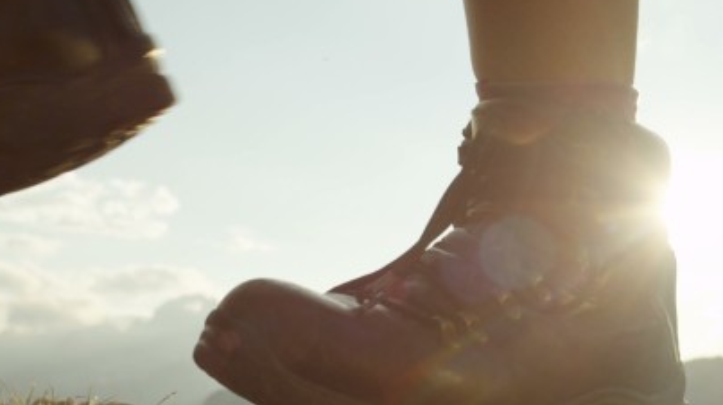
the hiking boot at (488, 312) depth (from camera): 81.7 centimetres
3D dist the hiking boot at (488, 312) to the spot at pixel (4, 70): 31.2 centimetres
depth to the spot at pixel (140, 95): 73.9 centimetres
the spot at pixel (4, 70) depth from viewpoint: 73.3 centimetres
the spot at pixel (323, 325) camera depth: 79.2 centimetres
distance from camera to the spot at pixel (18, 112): 73.1 centimetres
